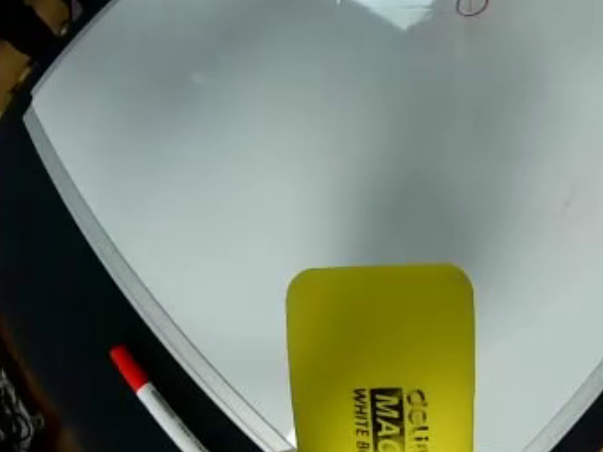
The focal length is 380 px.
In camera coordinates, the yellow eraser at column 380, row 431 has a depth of 3.3 in.
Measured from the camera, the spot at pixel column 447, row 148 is 9.3 in away.
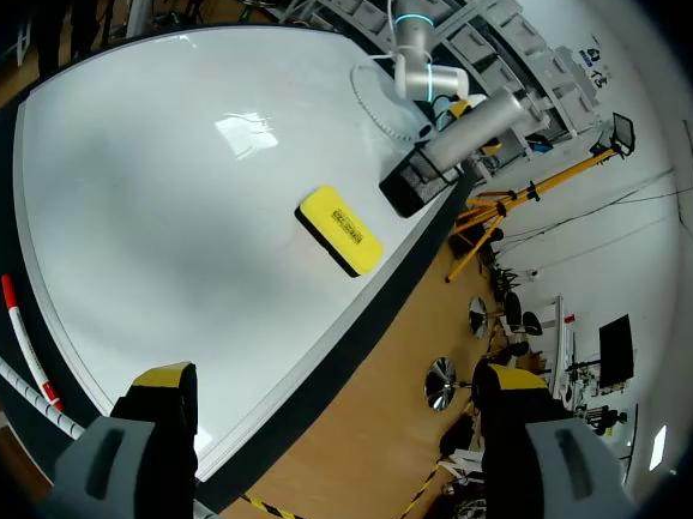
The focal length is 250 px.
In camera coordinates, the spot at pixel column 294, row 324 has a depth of 9.6 in.
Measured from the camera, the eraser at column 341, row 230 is 11.1 in away.
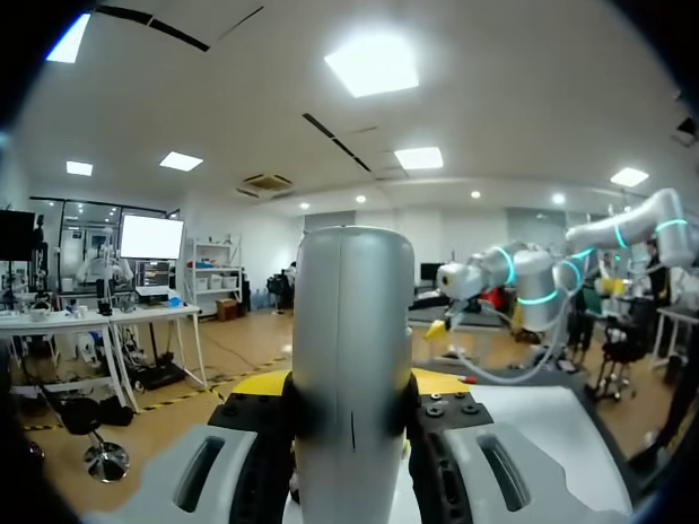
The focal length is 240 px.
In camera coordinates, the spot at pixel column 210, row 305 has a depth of 160.4 in.
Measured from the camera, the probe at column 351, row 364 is 2.9 in away.
